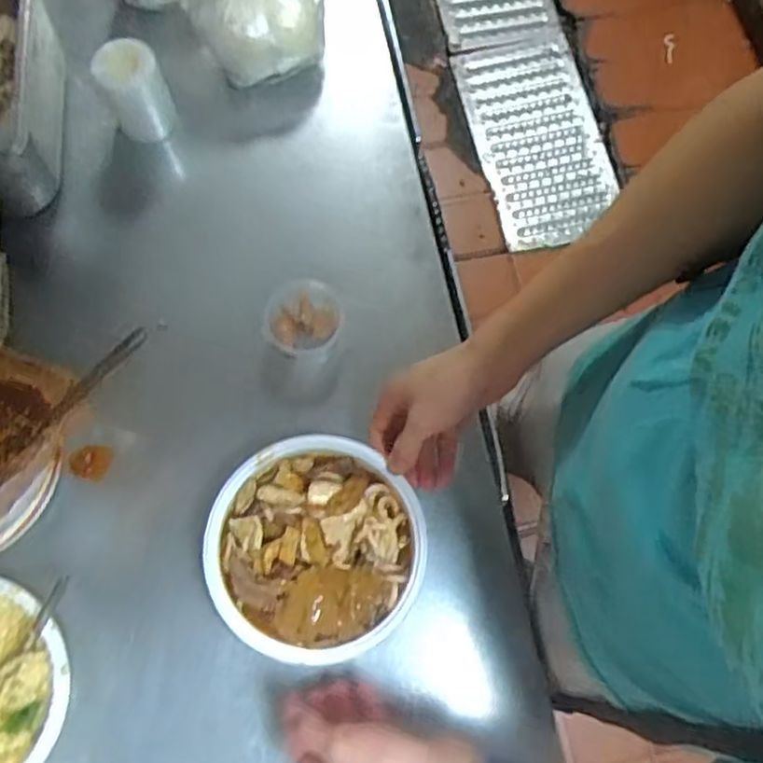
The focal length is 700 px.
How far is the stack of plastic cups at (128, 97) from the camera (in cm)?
67.7
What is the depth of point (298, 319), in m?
0.625
